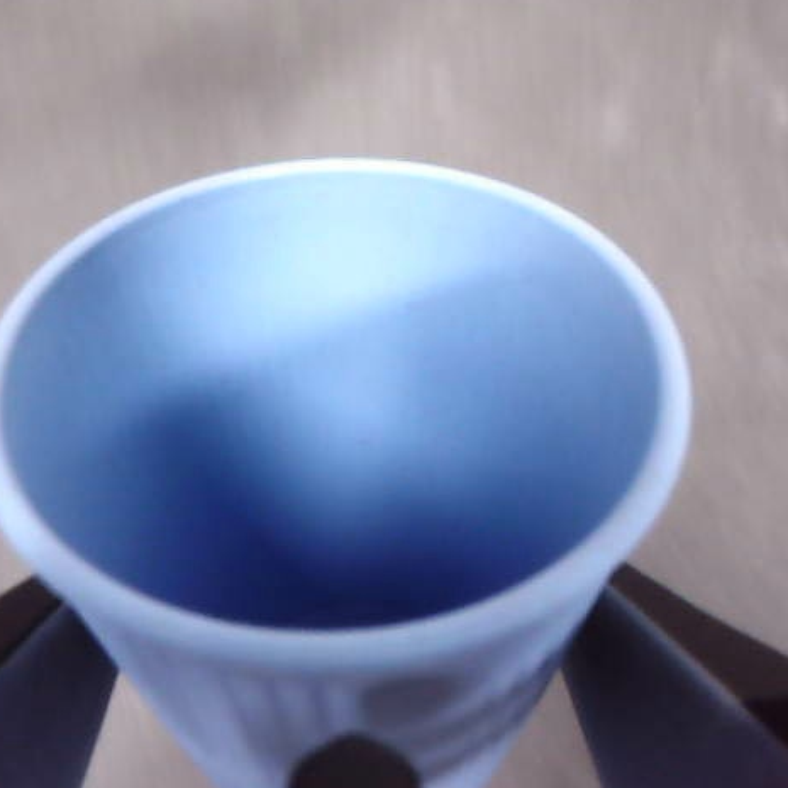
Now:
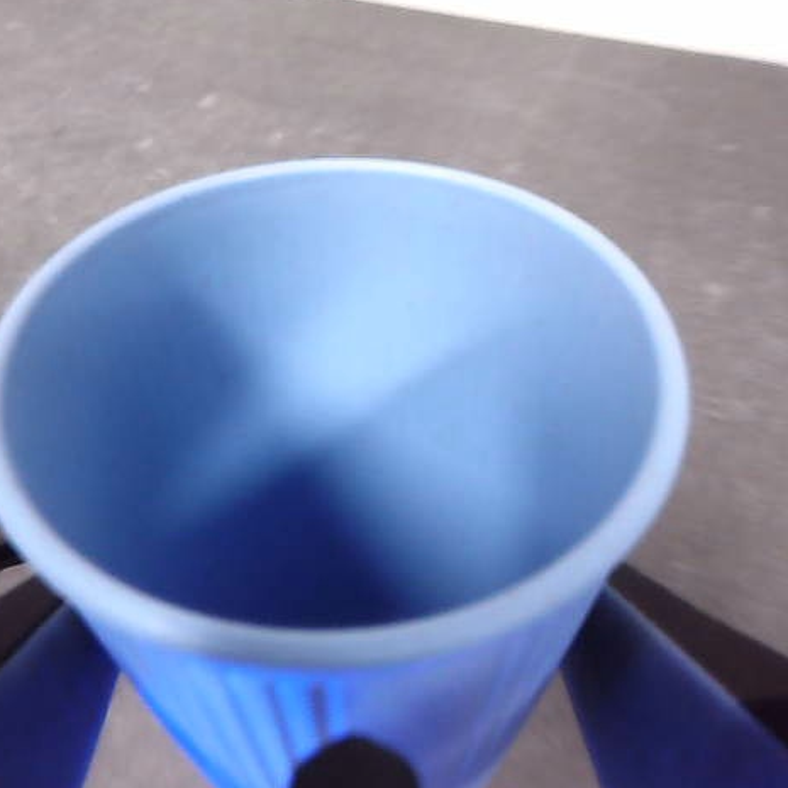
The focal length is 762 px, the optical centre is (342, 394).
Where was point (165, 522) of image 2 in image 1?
moved
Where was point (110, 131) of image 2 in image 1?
out of view
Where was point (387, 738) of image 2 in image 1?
moved
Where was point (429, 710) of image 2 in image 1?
moved
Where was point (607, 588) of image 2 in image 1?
on the gripper
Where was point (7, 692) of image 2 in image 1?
on the gripper
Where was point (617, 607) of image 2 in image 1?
on the gripper
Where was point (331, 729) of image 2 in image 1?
moved
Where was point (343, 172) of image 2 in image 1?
moved
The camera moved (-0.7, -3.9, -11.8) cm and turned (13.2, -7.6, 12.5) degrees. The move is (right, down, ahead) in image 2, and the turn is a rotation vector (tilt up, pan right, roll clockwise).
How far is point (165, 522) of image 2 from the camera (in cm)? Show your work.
Same point in image 1: it moved, so can't triangulate
Estimated depth ≈ 12.0 cm
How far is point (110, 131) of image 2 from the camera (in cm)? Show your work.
Same point in image 1: out of view, so can't triangulate
Estimated depth ≈ 60.2 cm
